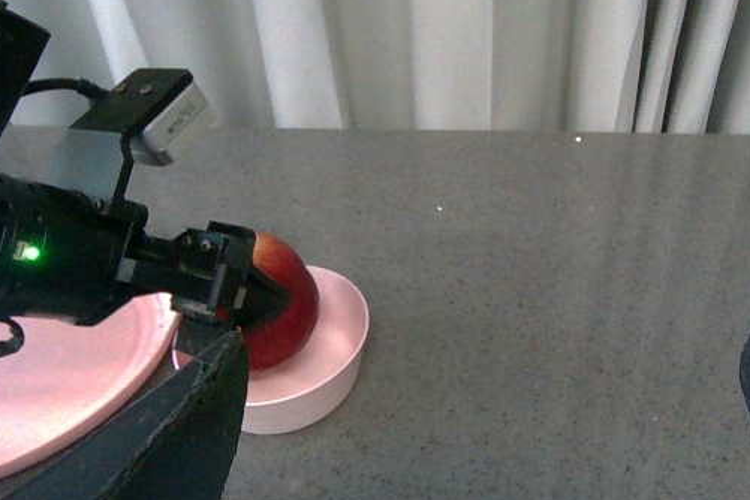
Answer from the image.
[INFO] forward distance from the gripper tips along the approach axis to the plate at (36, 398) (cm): 19
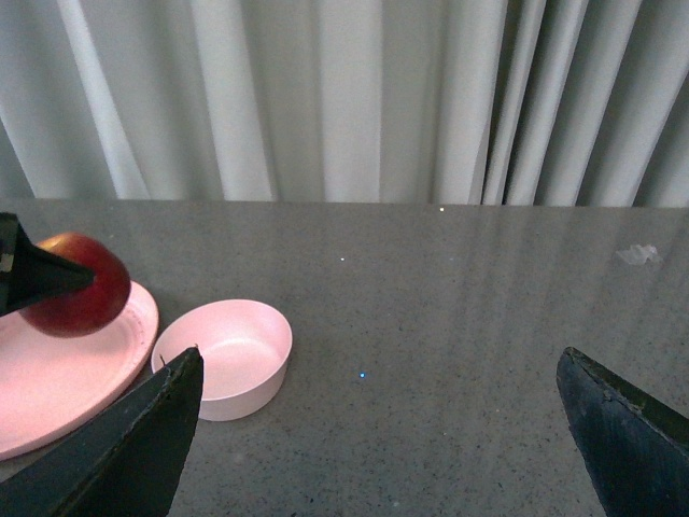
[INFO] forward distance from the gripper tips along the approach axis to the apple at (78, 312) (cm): 16
